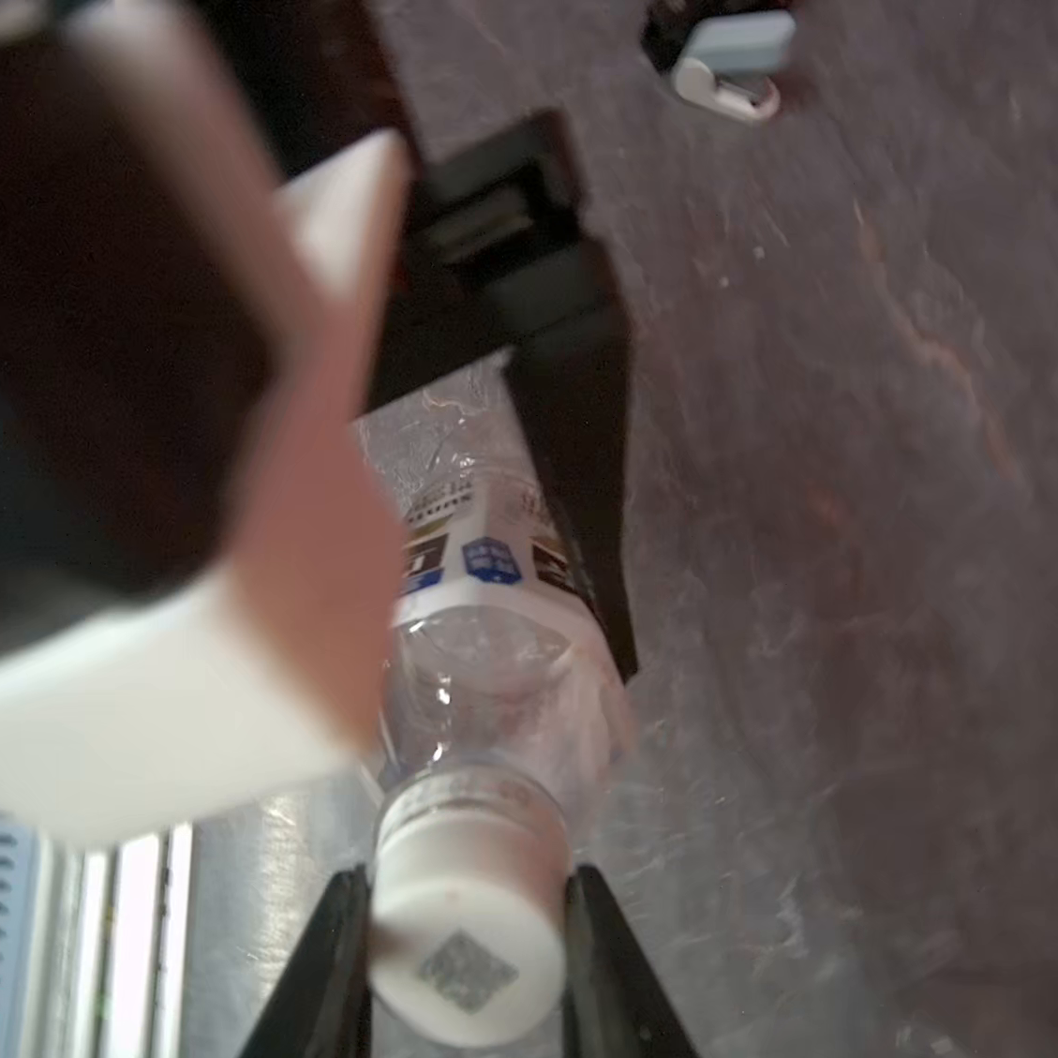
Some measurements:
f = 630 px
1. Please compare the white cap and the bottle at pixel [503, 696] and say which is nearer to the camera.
The white cap.
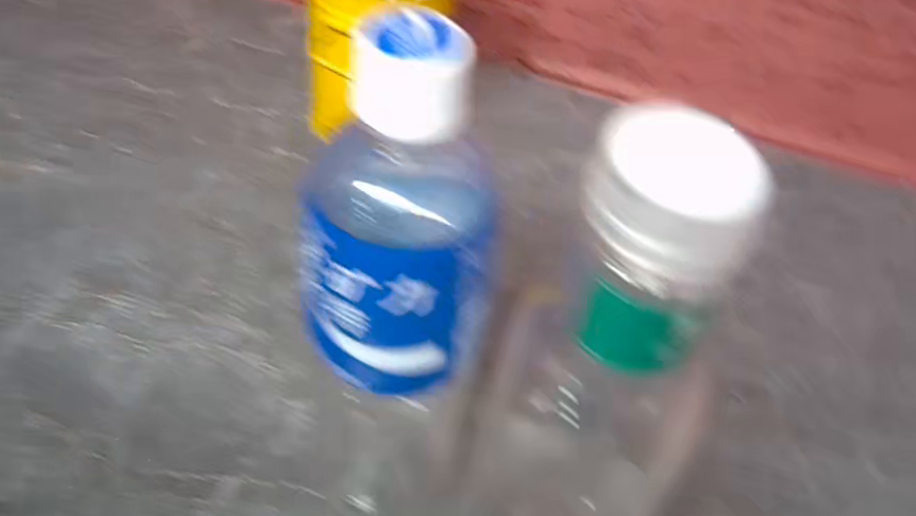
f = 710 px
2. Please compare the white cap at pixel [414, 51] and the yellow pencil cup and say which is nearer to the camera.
The white cap.
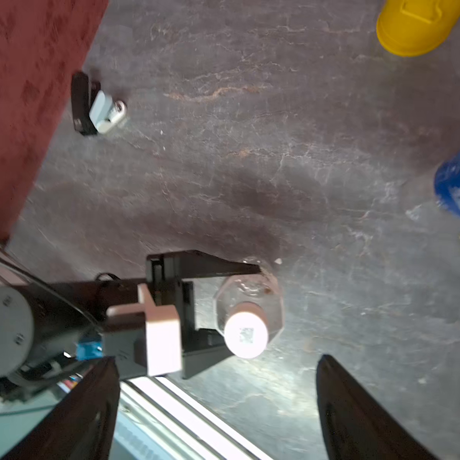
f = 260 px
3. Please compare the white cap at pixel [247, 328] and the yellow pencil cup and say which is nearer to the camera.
The white cap.
